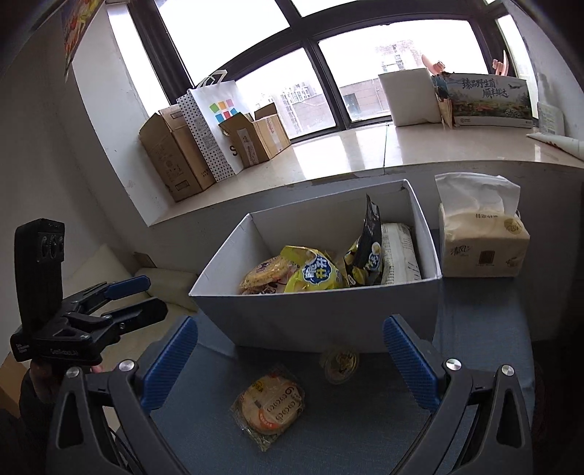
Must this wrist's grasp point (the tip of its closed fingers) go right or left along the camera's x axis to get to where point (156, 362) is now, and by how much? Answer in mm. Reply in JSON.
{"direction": "left", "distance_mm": 52}

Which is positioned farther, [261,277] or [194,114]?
[194,114]

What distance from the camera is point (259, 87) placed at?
0.816m

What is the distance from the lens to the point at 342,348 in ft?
0.810

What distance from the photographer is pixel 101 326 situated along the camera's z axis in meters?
0.106

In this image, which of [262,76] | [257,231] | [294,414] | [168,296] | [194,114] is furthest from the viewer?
[168,296]

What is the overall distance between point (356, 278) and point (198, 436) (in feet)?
0.996

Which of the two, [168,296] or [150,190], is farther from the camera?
[168,296]

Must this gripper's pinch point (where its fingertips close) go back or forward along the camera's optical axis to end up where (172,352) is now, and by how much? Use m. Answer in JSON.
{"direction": "back", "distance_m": 0.049}

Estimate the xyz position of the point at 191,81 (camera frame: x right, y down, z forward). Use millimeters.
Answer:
(-528, -939, 880)

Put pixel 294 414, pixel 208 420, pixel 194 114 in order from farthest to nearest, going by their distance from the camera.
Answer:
1. pixel 194 114
2. pixel 208 420
3. pixel 294 414

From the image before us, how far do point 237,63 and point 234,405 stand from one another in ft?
3.853

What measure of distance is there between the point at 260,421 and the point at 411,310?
0.657 feet

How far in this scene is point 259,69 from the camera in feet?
2.459

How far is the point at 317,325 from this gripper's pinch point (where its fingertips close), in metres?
0.109

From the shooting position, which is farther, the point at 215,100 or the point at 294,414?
the point at 215,100

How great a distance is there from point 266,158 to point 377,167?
52.6cm

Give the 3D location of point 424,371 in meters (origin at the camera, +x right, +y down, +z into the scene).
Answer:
(0.050, 0.043, 0.063)

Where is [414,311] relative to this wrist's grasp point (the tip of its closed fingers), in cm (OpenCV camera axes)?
(11.2, 1.5, 4.5)

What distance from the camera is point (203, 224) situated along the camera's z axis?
2.124 feet

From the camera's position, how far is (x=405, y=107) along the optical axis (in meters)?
0.505

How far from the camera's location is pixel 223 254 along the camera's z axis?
0.347 metres

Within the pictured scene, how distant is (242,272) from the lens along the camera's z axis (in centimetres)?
38.1

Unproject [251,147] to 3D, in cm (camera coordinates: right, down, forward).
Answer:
(-13.4, -39.2, 76.6)

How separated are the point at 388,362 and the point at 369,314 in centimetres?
8.8

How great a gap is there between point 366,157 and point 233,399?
48.8 centimetres

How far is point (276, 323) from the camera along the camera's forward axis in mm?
245
